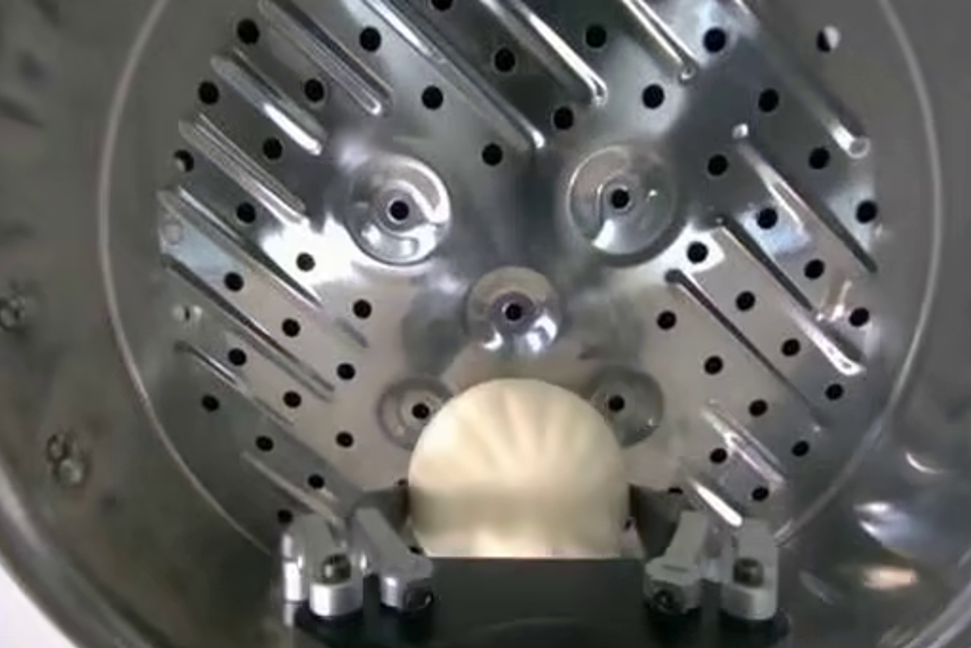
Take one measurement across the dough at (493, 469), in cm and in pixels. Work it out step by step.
True size ≈ 7.9 cm
Edges: (411, 469), (624, 469)
Size in the image = 624 - 411 = 213 px
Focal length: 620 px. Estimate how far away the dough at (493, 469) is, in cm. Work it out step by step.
Depth = focal length × true size / size in the image = 620 × 7.9 / 213 = 23.0 cm
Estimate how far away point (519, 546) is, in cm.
21.6
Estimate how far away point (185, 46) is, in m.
0.18
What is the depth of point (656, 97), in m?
0.19
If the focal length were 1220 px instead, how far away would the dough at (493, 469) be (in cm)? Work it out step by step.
Depth = focal length × true size / size in the image = 1220 × 7.9 / 213 = 45.2 cm
